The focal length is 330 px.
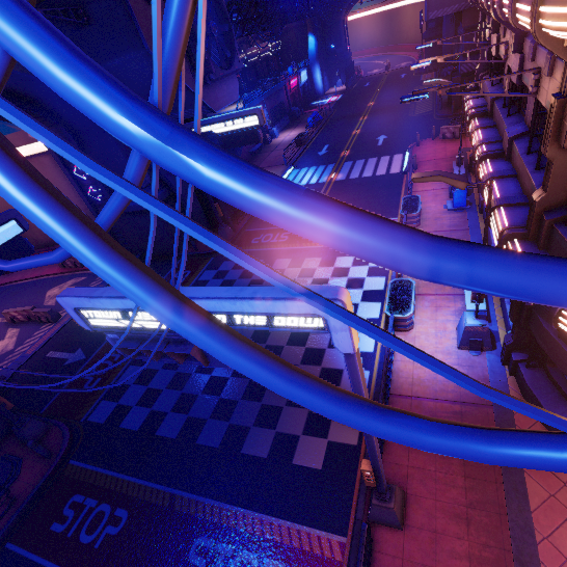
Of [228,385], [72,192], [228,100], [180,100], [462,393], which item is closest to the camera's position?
[180,100]

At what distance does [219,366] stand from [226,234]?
17676 mm

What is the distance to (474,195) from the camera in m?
18.7

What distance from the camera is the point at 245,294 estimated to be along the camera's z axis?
4.57 metres

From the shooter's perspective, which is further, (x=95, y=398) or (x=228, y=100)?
(x=228, y=100)

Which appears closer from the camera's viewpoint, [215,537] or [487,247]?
[487,247]

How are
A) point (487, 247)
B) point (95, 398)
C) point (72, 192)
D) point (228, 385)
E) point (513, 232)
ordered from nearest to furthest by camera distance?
point (487, 247), point (513, 232), point (228, 385), point (95, 398), point (72, 192)

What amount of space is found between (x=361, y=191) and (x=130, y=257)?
23660 millimetres

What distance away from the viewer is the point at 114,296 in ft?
18.2

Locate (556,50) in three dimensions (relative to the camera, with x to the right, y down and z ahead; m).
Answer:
(4.64, -3.95, 5.56)

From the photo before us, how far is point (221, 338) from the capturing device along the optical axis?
1.90 metres

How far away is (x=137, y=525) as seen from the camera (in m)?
9.86

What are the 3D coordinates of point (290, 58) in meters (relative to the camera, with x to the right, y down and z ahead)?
(1.33, -38.48, 58.55)

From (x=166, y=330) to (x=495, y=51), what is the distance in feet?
55.0

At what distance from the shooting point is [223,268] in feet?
67.1

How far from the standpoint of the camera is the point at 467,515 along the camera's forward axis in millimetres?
7564

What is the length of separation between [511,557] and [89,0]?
23.8m

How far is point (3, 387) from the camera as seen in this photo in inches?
658

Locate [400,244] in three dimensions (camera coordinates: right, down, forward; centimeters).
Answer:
(48, -16, 134)

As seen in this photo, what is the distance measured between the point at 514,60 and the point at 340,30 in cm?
5679

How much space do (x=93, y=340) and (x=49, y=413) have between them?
4367mm

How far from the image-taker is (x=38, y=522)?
10862mm
